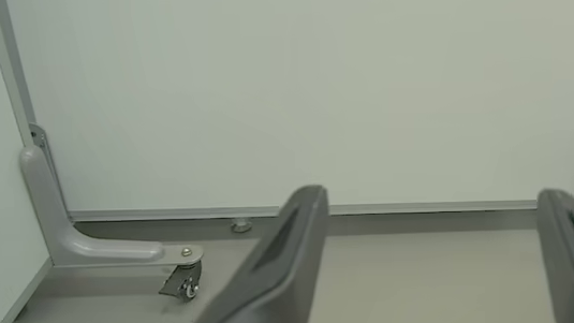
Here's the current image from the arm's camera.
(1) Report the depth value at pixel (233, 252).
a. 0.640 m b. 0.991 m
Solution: b
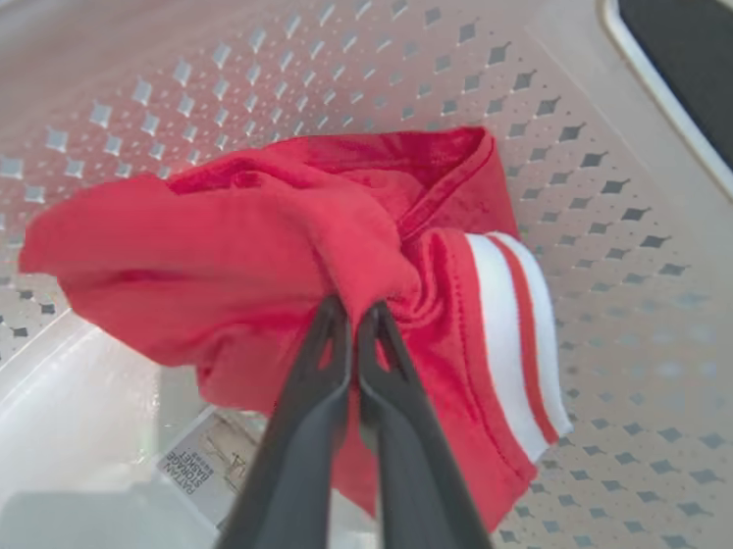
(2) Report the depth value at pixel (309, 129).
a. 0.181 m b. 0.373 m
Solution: a
